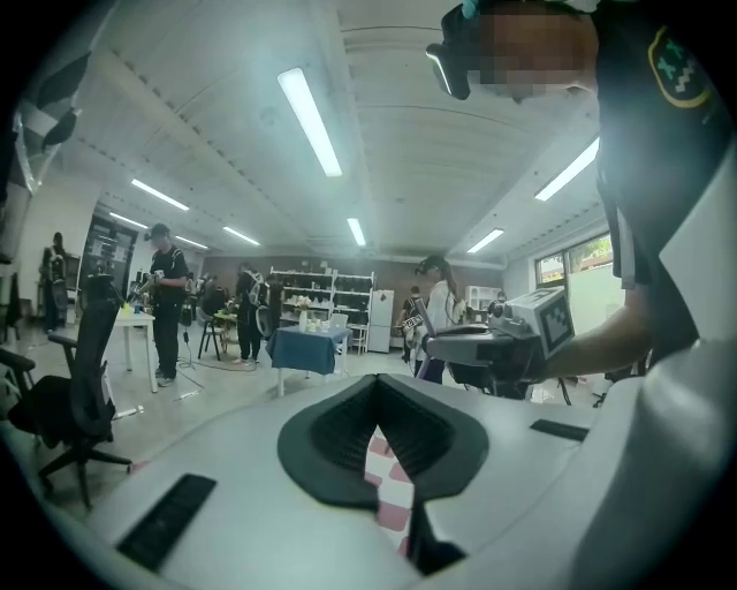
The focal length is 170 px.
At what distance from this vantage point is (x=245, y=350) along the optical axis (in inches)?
90.68

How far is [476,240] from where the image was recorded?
371.1cm

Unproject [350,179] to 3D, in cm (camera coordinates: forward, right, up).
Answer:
(225.1, -27.8, 163.6)

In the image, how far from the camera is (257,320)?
2.361 meters

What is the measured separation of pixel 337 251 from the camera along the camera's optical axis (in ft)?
15.528

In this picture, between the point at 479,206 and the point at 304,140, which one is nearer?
the point at 304,140

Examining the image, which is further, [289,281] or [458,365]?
[289,281]

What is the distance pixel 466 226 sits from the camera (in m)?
3.205

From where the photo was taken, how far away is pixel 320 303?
4.426 m

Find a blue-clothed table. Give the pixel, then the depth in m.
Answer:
[309,347], 1.520 m

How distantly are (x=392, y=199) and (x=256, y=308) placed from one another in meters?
2.793

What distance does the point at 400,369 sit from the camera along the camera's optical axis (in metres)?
3.119

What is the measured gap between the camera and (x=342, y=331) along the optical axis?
214.2cm

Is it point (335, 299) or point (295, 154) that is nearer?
point (295, 154)

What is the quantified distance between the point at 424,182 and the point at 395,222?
1.323m

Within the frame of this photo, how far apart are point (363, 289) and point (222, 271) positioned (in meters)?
4.738

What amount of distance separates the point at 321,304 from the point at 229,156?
142.66 inches

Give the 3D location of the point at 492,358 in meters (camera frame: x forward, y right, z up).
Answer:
(0.165, 0.138, -0.076)

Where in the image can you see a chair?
(81, 393)
